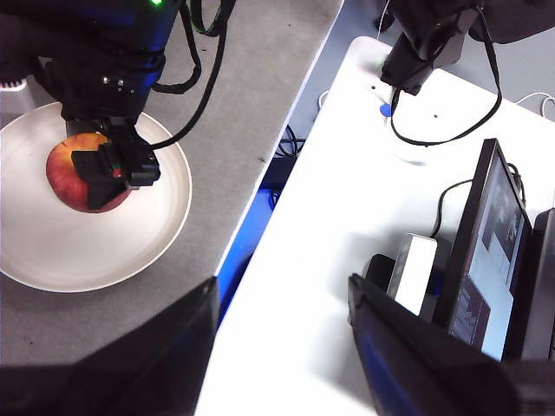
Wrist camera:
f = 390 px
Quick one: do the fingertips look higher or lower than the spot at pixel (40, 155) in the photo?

Lower.

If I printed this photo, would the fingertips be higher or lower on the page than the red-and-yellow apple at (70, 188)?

Lower.

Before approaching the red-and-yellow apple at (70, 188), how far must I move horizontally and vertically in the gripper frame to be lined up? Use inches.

Left: 7.4 in / down: 1.4 in.

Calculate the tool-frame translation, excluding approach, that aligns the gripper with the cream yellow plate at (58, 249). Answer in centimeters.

Left: 21.5 cm / down: 9.7 cm.

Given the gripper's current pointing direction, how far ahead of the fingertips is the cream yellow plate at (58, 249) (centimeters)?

22.5 cm.

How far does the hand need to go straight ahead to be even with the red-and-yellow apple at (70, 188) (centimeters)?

22.1 cm.

